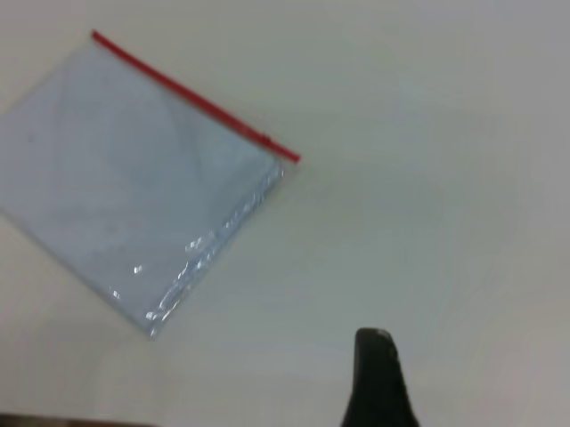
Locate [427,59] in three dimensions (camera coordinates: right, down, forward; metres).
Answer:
(0.162, -0.176, 0.602)

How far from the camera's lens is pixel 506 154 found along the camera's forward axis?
54.9 centimetres

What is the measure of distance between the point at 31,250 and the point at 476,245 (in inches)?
17.24

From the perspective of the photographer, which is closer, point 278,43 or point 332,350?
point 332,350

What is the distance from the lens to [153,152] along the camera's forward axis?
582 mm

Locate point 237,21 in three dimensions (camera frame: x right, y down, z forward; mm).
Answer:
(-51, -233, 645)

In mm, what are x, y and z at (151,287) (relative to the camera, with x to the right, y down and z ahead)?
(-124, 68, 525)

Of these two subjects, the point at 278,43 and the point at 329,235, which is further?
the point at 278,43

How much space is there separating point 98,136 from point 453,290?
0.402 metres

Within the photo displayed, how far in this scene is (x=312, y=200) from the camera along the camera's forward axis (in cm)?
54.7

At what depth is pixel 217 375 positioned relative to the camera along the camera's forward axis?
19.31 inches

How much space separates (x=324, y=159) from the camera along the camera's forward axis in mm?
563

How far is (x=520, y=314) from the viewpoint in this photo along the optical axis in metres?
0.488

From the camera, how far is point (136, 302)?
521 mm

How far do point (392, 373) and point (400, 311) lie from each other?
40.8 cm

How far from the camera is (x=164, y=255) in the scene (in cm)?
53.6

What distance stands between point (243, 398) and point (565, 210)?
349 millimetres

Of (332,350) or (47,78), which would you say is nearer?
(332,350)

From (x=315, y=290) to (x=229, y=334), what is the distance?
0.296 feet

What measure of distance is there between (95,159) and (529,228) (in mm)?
445

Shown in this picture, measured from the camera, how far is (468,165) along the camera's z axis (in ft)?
1.795
